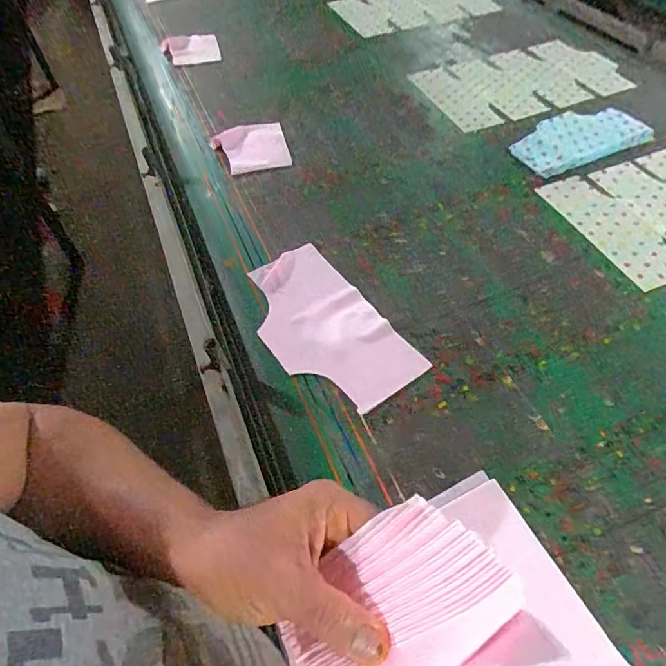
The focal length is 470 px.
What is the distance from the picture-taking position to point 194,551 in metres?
0.285

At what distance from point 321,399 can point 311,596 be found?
0.425m

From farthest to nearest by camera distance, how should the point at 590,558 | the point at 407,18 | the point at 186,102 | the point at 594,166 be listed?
the point at 407,18, the point at 186,102, the point at 594,166, the point at 590,558

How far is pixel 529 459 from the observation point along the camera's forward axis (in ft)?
1.942

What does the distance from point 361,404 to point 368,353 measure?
84mm

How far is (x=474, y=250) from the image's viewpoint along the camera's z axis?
0.824m

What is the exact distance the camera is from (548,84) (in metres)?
1.155

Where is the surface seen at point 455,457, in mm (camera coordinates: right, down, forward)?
(155, 158, 600)

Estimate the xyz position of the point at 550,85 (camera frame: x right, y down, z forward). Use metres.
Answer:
(0.533, -0.608, 1.161)

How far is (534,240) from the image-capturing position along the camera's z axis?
2.744ft

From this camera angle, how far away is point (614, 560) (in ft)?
1.707

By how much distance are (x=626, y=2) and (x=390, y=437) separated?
188.9 centimetres

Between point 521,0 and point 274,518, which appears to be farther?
point 521,0

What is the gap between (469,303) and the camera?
0.749 m

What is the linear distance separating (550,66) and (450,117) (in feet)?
1.260

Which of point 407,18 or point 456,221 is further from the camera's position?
point 407,18

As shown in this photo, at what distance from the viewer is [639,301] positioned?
738 mm

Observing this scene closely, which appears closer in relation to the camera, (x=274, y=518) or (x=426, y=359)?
(x=274, y=518)

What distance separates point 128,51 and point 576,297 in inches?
63.54

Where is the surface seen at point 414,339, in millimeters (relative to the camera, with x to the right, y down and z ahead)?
(123, 10, 715)

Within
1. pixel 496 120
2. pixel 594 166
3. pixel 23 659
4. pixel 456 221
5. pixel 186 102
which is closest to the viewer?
pixel 23 659

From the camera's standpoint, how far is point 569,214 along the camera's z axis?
865mm

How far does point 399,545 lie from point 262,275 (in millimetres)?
597
